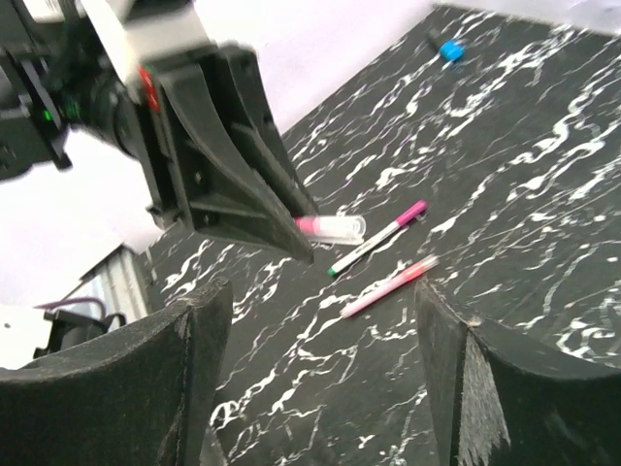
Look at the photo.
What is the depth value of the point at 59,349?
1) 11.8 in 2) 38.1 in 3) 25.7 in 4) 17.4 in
4
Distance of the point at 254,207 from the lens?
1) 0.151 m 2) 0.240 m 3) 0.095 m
2
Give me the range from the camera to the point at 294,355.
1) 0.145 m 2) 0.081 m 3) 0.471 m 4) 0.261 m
3
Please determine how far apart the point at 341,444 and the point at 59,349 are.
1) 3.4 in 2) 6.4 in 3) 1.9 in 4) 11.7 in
4
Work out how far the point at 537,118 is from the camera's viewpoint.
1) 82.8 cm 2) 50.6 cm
2
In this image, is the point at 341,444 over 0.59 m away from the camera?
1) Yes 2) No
2
